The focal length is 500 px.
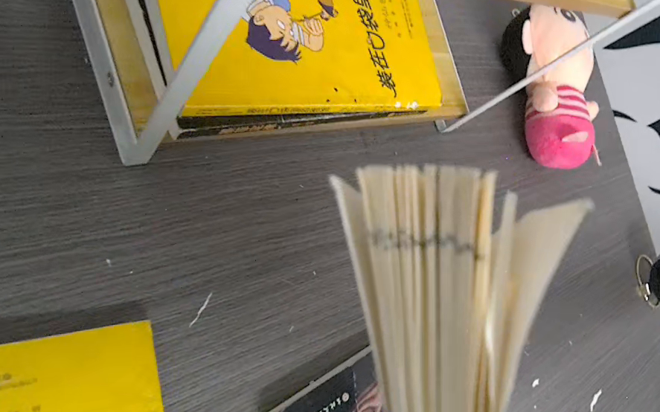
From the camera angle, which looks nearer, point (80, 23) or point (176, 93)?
point (176, 93)

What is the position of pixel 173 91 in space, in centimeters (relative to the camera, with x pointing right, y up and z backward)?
(-6.6, 4.7, -25.0)

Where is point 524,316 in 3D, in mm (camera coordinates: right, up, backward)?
(32, -17, -75)

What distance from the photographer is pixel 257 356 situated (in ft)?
1.12

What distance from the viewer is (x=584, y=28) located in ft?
1.76

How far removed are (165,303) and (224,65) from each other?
0.14 metres

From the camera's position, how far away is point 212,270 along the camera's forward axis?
0.34 metres

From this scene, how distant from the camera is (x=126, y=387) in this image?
0.29 m

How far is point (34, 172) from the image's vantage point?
312 millimetres

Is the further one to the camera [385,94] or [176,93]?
[385,94]

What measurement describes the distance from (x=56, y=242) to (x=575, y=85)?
50.7cm

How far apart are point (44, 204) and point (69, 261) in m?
0.03

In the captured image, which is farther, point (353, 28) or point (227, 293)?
point (353, 28)

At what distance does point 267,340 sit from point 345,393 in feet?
0.21

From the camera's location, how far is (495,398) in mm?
72

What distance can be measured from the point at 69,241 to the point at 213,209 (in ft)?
0.27

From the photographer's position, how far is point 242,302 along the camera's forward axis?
0.35 metres

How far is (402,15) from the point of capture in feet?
1.34

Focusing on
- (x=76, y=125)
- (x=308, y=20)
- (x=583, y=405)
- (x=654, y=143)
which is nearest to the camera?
(x=76, y=125)

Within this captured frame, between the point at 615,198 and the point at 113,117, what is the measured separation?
633 millimetres

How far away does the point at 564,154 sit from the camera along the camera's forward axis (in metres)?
0.53

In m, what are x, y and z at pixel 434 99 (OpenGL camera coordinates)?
(0.089, 0.081, -0.407)

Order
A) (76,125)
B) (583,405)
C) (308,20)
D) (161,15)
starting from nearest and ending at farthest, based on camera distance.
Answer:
(161,15)
(76,125)
(308,20)
(583,405)
